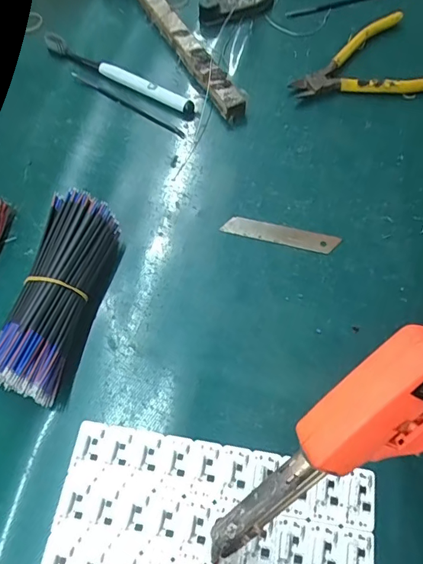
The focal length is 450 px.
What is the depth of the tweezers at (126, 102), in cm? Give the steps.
Edges: (70, 73), (184, 135)
Physical size parallel to the image plane ≈ 12.7 cm
Apparent size = √((184 − 70)² + (135 − 73)²) = 130 px
Depth = focal length × physical size ÷ apparent size = 450 × 12.7 ÷ 130 = 44.0 cm
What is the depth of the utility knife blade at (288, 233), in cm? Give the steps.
Edges: (224, 224), (337, 247)
Physical size parallel to the image plane ≈ 9.5 cm
Apparent size = √((337 − 224)² + (247 − 224)²) = 115 px
Depth = focal length × physical size ÷ apparent size = 450 × 9.5 ÷ 115 = 37.2 cm
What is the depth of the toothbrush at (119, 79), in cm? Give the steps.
Edges: (44, 39), (194, 113)
Physical size parallel to the image plane ≈ 16.8 cm
Apparent size = √((194 − 44)² + (113 − 39)²) = 167 px
Depth = focal length × physical size ÷ apparent size = 450 × 16.8 ÷ 167 = 45.3 cm
